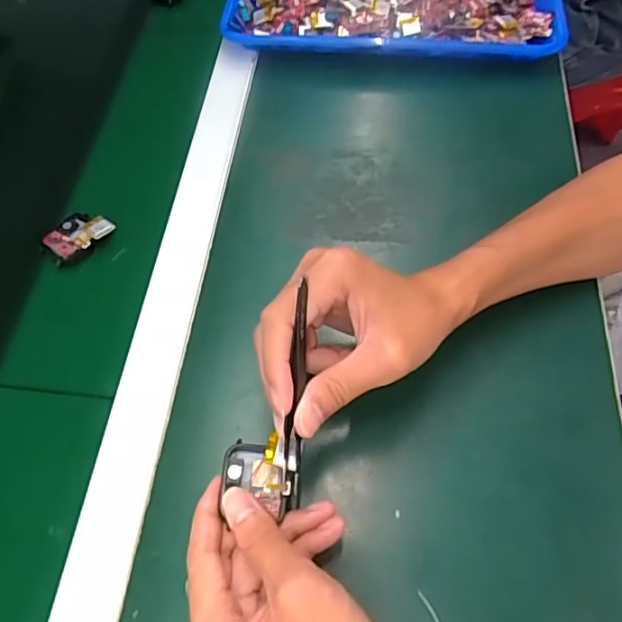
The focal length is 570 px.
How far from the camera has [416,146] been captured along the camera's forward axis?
1.640 ft

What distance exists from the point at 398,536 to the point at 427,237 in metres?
0.222

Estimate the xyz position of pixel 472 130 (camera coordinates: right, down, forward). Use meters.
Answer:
(0.145, -0.163, 0.505)

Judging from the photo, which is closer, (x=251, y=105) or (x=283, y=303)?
(x=283, y=303)

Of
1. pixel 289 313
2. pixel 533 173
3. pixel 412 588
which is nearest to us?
pixel 289 313

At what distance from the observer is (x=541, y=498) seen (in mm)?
352

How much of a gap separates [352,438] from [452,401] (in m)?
0.072

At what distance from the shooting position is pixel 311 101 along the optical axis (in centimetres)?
53.5

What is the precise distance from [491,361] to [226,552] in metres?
0.217

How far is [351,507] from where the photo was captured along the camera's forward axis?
1.184 ft

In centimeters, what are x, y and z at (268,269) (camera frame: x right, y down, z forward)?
(-3.4, -3.2, 44.0)

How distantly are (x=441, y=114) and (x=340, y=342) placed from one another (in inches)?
10.77

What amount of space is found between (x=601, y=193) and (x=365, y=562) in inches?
11.55

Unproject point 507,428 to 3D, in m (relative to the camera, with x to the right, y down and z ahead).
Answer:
(0.128, 0.076, 0.380)

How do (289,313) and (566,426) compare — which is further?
(566,426)

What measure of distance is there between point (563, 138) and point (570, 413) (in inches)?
9.42

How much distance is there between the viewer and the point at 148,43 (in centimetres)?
58.9

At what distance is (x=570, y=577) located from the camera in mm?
335

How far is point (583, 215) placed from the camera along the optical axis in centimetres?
38.9

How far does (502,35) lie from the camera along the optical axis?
1.748 ft

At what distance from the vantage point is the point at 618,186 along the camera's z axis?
0.404 m

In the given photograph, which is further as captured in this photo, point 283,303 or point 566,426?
point 566,426

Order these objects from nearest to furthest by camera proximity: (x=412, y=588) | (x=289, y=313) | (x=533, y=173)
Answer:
(x=289, y=313)
(x=412, y=588)
(x=533, y=173)
